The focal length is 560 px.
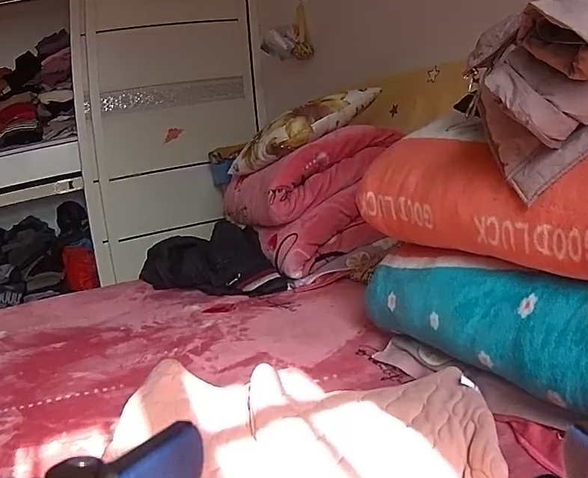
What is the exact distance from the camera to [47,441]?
70.5cm

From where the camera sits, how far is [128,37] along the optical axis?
2528 mm

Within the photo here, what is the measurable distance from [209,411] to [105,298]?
3.333ft

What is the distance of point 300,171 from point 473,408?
0.898 m

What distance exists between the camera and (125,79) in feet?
8.383

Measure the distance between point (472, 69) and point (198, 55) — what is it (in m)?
2.240

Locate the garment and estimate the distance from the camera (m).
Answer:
(330, 461), 0.515 m

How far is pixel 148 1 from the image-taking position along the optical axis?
254.2 cm

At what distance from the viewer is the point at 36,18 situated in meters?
2.643

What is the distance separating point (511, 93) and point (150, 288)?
4.268 feet

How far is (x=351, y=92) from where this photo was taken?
1539 mm

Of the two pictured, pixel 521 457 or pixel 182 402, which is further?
pixel 182 402

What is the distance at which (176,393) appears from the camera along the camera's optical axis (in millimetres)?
655

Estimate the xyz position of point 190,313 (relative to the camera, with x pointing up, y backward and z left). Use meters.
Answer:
(-0.166, -1.260, 0.240)

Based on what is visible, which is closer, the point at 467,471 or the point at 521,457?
the point at 467,471

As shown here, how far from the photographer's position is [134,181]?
2635 millimetres

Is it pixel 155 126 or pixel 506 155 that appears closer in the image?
pixel 506 155

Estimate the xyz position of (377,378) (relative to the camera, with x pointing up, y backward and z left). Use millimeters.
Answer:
(-208, -806, -122)
